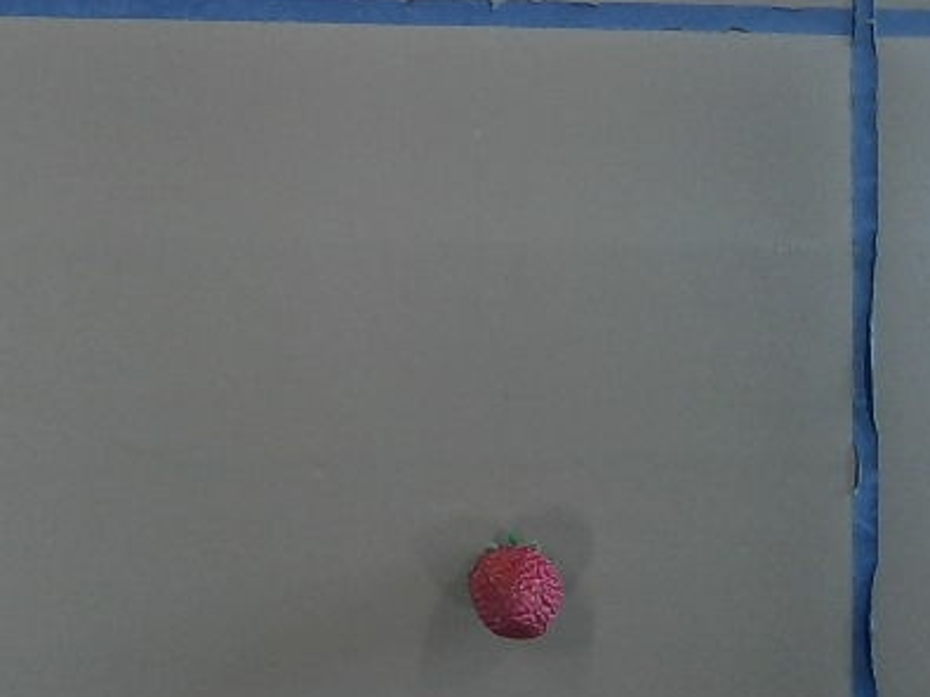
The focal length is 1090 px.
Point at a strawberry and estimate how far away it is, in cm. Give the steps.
Position in the image: (514, 582)
Opposite edges: (482, 556), (550, 624)
Apparent size = sqrt((550 - 482)^2 + (624 - 556)^2) = 96 px
Actual size ≈ 3.0 cm
Distance from the camera = focal length * actual size / apparent size = 1090 * 3.0 / 96 = 34.1 cm
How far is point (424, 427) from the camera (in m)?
0.378
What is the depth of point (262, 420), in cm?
37.5
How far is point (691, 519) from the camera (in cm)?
38.5
